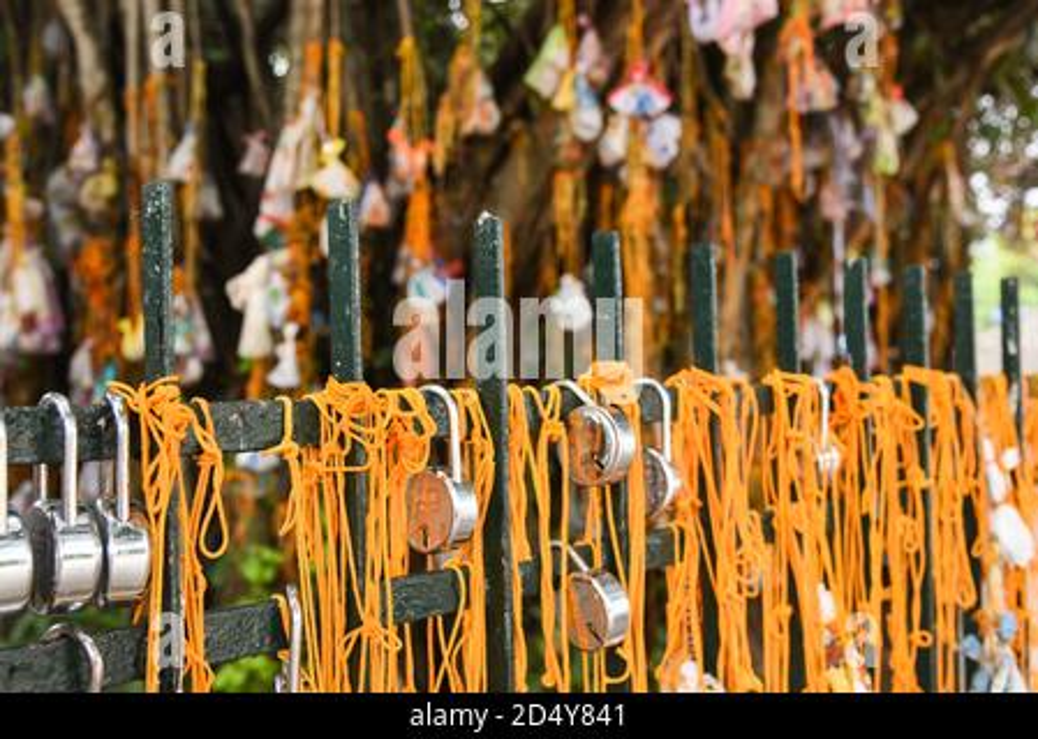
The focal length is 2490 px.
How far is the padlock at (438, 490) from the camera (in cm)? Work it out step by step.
Opposite edges: (435, 384), (439, 554)
Real size ≈ 12.0 cm
Size in pixels = sqrt((439 - 435)^2 + (554 - 384)^2) = 170 px
Distance = focal length * real size / size in pixels = 2490 * 12.0 / 170 = 175.8 cm
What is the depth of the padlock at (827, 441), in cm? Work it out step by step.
Opposite edges: (825, 381), (824, 477)
Real size ≈ 8.2 cm
Size in pixels = sqrt((825 - 824)^2 + (477 - 381)^2) = 96 px
Distance = focal length * real size / size in pixels = 2490 * 8.2 / 96 = 212.7 cm
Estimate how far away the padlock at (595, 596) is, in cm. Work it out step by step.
Opposite edges: (566, 543), (589, 651)
Real size ≈ 8.3 cm
Size in pixels = sqrt((589 - 566)^2 + (651 - 543)^2) = 110 px
Distance = focal length * real size / size in pixels = 2490 * 8.3 / 110 = 187.9 cm
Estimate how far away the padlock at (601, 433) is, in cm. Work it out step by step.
Opposite edges: (572, 380), (588, 485)
Real size ≈ 8.0 cm
Size in pixels = sqrt((588 - 572)^2 + (485 - 380)^2) = 106 px
Distance = focal length * real size / size in pixels = 2490 * 8.0 / 106 = 187.9 cm
